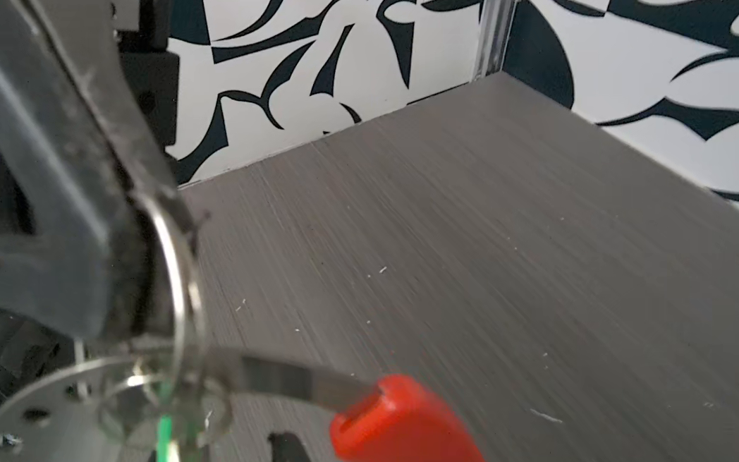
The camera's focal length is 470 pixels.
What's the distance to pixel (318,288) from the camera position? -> Roughly 54.1 cm
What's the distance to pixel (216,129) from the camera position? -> Roughly 69.3 cm
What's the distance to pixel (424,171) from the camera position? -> Roughly 67.9 cm
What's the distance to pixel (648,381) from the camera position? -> Roughly 50.5 cm
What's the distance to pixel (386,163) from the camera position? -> Roughly 68.9 cm
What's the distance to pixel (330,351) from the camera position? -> Roughly 49.1 cm
